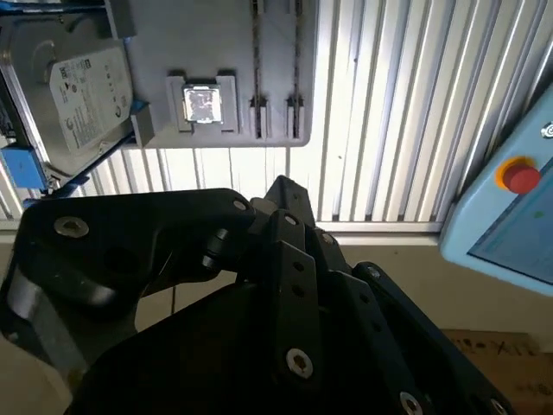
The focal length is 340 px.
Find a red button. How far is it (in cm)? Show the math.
Pixel: (521, 177)
Edges: (510, 167), (532, 189)
Span in the image = √((532 - 510)² + (189 - 167)²) = 31 px
True span ≈ 3.0 cm
Depth = focal length × true span / span in the image = 340 × 3.0 / 31 = 32.9 cm
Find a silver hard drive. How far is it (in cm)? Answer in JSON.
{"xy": [64, 68], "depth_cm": 22.4}
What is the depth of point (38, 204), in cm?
7.2
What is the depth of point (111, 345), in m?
0.065
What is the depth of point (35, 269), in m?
0.066
